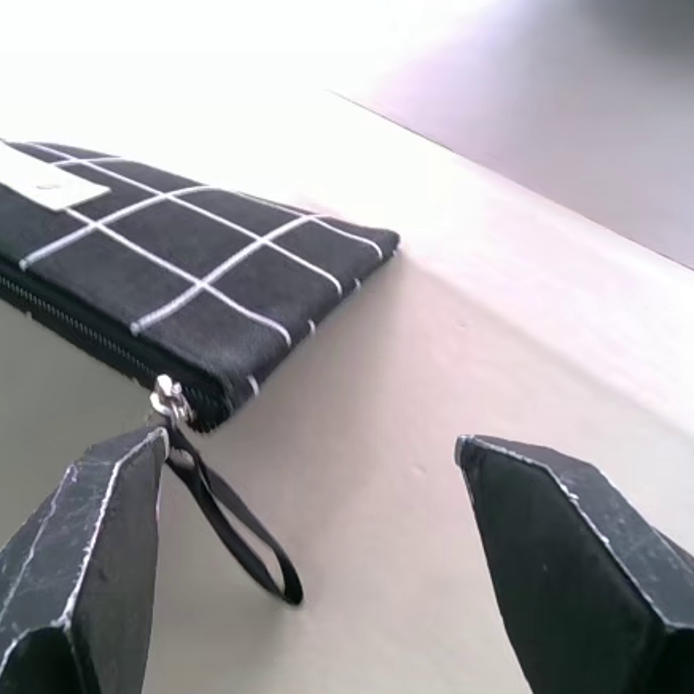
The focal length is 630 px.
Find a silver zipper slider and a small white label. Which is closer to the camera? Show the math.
Silver zipper slider: pixel (169, 401), depth ≈ 12.5 cm
Small white label: pixel (45, 183), depth ≈ 19.7 cm
Compare the depths: 12.5 < 19.7
Closer to the camera: silver zipper slider
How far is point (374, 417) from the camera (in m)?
0.19
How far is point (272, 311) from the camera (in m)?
0.16
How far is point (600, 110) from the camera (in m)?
0.23
